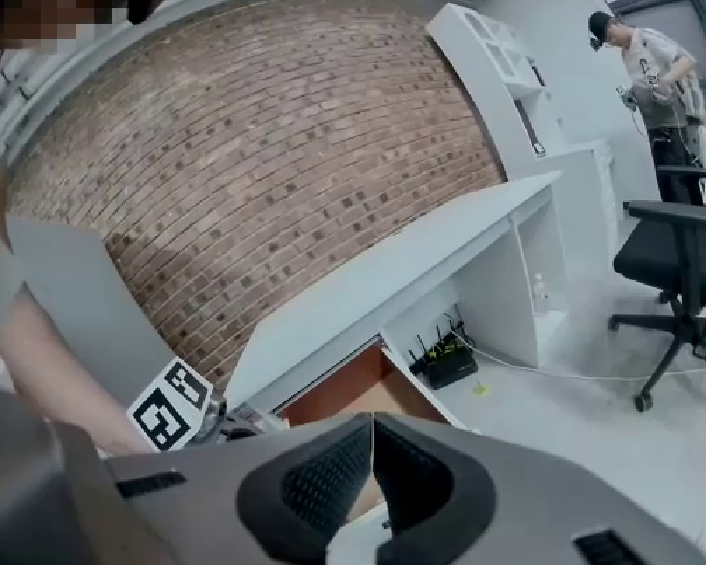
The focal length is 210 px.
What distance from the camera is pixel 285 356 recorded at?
1.270ft

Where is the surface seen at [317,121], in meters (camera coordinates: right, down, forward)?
(-0.179, -0.765, 0.891)

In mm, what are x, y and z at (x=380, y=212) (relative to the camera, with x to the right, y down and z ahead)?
(131, -347, 1023)

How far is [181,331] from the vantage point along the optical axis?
2.576ft

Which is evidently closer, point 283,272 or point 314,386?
point 314,386

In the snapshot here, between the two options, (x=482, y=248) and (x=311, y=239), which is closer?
(x=482, y=248)

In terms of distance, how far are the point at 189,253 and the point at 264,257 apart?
1.048 ft

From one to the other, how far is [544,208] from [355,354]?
35.99 inches

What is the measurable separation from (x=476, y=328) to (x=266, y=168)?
1270 millimetres

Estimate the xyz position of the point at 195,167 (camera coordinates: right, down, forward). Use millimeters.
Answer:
(-674, -501, 756)

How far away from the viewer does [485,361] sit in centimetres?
91.1

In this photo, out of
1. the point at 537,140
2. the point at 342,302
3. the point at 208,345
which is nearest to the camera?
the point at 342,302

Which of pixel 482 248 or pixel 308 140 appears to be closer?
pixel 482 248

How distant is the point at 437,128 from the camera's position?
1.09 metres

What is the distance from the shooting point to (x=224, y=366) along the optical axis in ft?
2.79

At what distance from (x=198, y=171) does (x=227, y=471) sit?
1.09 metres

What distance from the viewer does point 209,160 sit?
0.77 metres

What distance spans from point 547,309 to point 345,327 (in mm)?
1067

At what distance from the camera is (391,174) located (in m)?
1.02

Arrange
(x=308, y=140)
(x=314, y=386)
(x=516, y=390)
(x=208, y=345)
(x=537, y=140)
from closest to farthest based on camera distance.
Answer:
(x=314, y=386)
(x=516, y=390)
(x=208, y=345)
(x=308, y=140)
(x=537, y=140)

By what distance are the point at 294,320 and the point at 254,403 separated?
0.26 metres

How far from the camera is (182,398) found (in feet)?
0.53

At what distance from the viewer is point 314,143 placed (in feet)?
2.95
